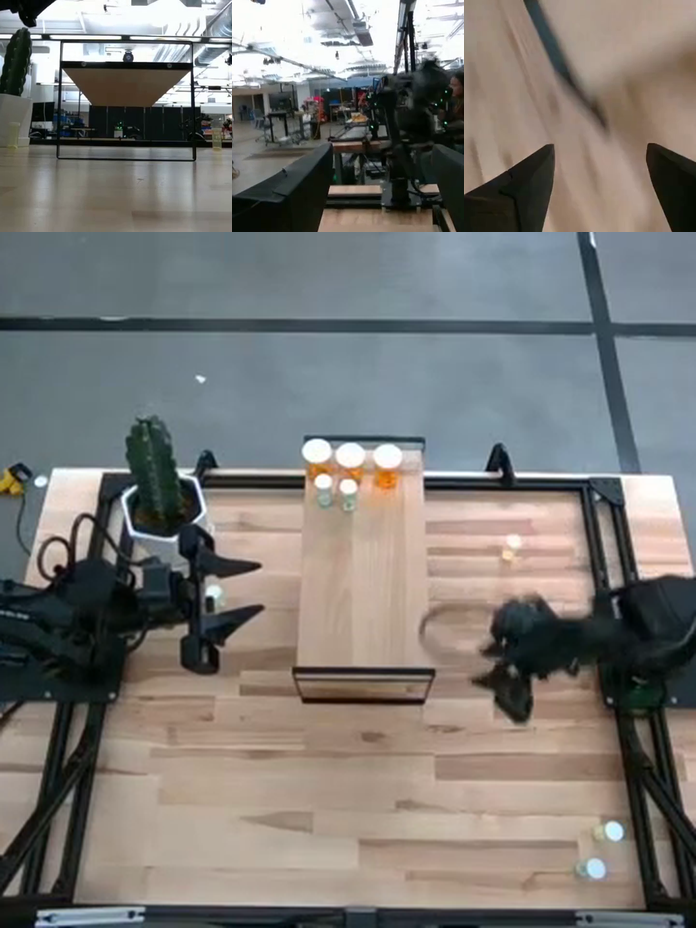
Question: Is the spot at <294, 110> located more distant from the camera compared to the spot at <457, 38>? Yes or no?
Answer: yes

Question: How much distance separates the camera from the spot at <344, 77> in m?
Answer: 5.43

Question: the depth at the spot at <296, 69> in m?
Answer: 5.57

Question: Tell me the distance between the spot at <259, 79> and the spot at <457, 38>. Answer in m.
Answer: 4.94

Question: Are the camera and the spot at <259, 79> separated by more than 10 m? Yes or no?
Answer: no

